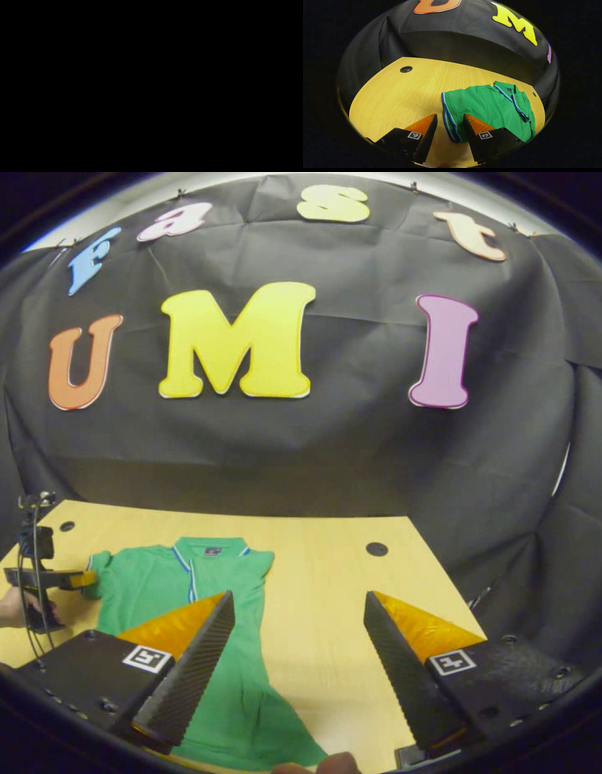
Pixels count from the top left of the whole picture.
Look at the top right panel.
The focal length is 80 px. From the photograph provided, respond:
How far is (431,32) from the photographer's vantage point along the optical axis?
10.08 inches

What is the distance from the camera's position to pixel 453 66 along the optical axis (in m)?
0.33

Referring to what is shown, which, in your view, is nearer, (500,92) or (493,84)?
(500,92)

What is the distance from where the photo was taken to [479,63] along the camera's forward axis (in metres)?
0.36

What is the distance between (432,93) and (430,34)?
12.21 inches

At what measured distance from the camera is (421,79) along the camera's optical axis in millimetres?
225

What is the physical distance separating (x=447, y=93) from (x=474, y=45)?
28.2 cm

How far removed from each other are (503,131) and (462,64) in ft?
1.17

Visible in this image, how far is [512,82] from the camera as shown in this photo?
32.6cm

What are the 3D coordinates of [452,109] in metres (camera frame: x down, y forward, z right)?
(0.063, 0.161, 0.001)

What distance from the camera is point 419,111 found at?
0.15 m

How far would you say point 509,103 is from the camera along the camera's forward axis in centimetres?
19.7

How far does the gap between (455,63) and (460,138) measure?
1.191ft

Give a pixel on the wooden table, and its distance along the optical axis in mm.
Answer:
(396, 98), 157 mm

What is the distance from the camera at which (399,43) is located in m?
0.29

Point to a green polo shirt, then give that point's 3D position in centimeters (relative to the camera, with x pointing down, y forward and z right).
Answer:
[487, 105], at (6.2, 18.3, 9.9)

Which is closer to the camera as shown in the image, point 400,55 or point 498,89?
point 498,89

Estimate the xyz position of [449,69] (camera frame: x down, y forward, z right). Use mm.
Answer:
(-72, 300, -8)

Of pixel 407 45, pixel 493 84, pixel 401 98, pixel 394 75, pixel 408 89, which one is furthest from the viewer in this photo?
pixel 407 45
